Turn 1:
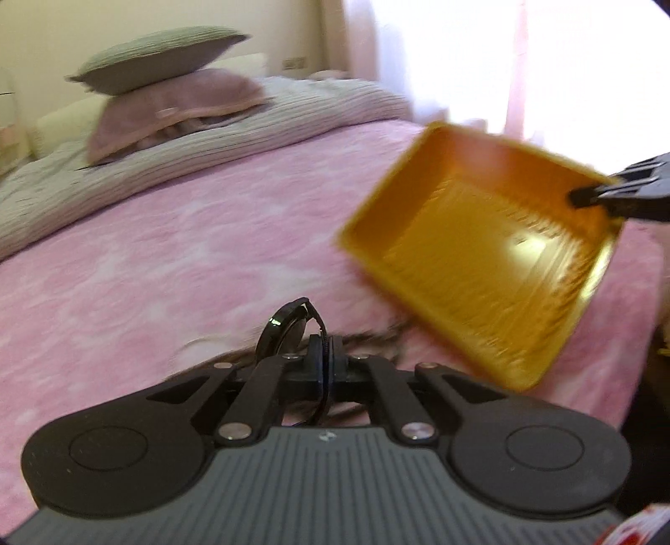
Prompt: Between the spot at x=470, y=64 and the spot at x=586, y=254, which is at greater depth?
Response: Farther: the spot at x=470, y=64

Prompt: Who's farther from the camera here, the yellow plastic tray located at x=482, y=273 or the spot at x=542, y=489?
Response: That would be the yellow plastic tray located at x=482, y=273.

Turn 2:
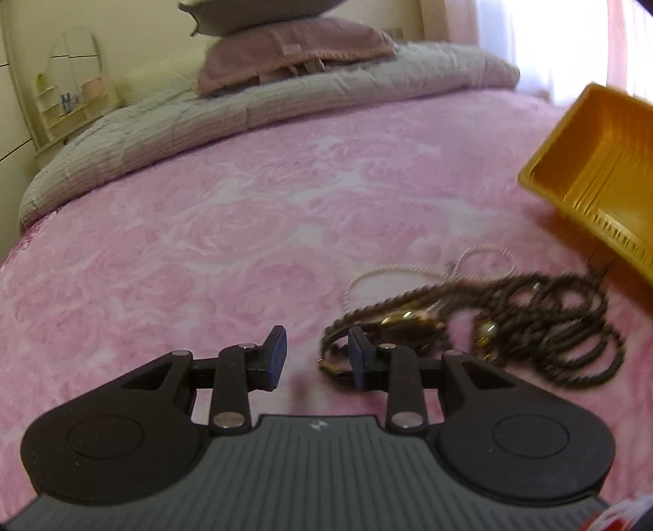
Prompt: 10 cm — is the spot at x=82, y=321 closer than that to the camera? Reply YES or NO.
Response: NO

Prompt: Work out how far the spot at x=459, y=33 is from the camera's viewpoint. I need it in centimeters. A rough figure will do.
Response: It's 129 cm away.

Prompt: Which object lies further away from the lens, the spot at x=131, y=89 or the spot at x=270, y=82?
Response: That would be the spot at x=131, y=89.

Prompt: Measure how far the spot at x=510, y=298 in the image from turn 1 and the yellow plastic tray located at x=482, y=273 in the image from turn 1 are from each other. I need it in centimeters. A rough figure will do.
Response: Somewhere around 4 cm.

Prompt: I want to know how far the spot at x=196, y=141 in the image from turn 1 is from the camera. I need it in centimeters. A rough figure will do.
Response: Maybe 63 cm.

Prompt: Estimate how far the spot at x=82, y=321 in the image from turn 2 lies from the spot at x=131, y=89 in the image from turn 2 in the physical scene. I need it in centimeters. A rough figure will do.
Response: Somewhere around 175 cm.

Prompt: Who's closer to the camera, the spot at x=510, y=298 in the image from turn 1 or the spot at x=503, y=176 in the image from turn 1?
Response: That's the spot at x=510, y=298 in the image from turn 1.

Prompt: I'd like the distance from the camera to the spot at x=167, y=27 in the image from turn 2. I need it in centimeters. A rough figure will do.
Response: It's about 128 cm away.

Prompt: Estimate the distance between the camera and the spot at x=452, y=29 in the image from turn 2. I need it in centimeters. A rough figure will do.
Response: 131 cm, roughly.

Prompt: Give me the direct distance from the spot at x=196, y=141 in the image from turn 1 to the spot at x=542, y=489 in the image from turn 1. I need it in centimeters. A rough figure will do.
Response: Straight line: 75 cm.

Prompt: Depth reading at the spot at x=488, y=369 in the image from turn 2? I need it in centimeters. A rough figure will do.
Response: It's 8 cm away.

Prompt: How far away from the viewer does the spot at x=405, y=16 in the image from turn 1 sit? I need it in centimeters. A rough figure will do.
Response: 120 cm from the camera.

